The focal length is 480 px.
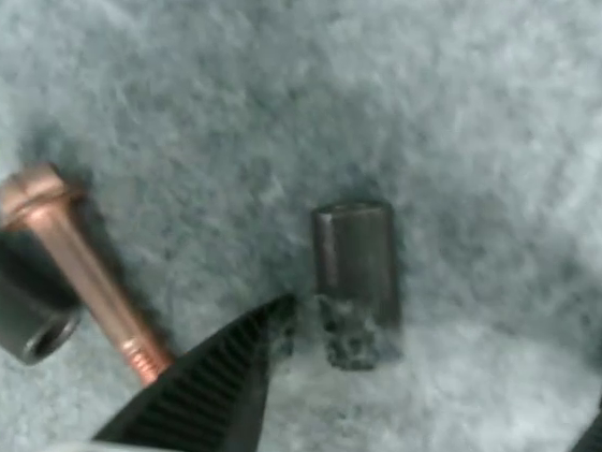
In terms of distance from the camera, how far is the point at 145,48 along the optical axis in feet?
0.36

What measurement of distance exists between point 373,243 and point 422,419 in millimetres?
45

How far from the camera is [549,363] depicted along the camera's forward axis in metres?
0.11

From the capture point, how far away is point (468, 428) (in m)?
0.11

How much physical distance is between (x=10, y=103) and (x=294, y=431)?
0.10 m

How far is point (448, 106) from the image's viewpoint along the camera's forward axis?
100 millimetres

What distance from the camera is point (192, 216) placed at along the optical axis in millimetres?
114

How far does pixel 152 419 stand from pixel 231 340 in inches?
0.93

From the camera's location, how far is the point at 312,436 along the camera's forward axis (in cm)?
11.9

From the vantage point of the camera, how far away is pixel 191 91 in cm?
10.9

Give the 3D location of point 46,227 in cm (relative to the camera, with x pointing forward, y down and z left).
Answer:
(11.1, 0.0, 5.6)

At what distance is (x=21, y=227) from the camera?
0.374ft

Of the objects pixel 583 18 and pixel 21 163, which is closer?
pixel 583 18

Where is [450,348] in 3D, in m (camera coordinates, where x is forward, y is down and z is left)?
(0.109, 0.028, -0.034)

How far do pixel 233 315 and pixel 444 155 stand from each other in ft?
0.20

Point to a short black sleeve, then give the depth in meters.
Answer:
(355, 271), 0.104 meters

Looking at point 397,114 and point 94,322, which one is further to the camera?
point 94,322
